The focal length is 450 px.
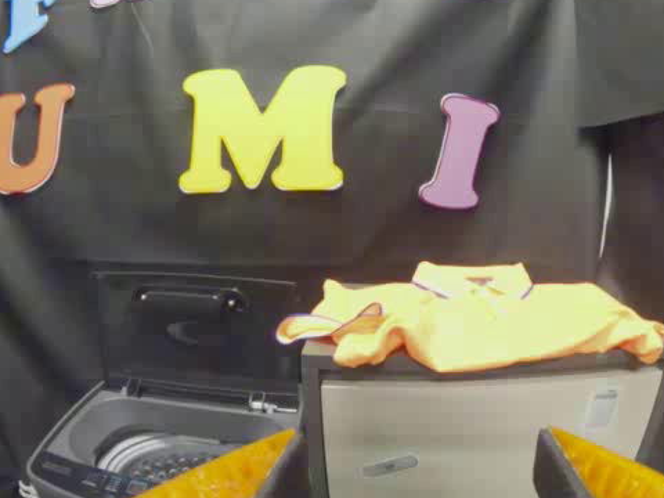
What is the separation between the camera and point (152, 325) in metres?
0.680

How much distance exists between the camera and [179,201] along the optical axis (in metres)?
0.971

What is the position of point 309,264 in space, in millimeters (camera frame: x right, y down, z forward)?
(-51, 39, 981)

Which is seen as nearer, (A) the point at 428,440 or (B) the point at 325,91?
(A) the point at 428,440

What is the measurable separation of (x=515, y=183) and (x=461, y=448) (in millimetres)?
733

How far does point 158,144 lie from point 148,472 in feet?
2.526

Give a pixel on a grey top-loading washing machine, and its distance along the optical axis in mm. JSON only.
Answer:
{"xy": [143, 458], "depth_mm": 631}

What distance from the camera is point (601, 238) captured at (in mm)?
893

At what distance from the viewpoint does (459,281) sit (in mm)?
590

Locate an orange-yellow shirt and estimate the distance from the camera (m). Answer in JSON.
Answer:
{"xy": [475, 324], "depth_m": 0.432}

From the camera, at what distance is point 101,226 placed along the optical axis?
98.3 cm

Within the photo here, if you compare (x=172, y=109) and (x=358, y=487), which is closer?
(x=358, y=487)

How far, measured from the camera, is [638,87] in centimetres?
64.9

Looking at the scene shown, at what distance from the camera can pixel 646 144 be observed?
27.68 inches

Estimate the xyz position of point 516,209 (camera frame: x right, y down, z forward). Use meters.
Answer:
(0.410, -0.105, 0.937)

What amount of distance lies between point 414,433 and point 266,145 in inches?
29.51

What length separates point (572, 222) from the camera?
2.966 ft

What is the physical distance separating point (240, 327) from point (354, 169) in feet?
1.551

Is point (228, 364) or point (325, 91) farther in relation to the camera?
point (325, 91)
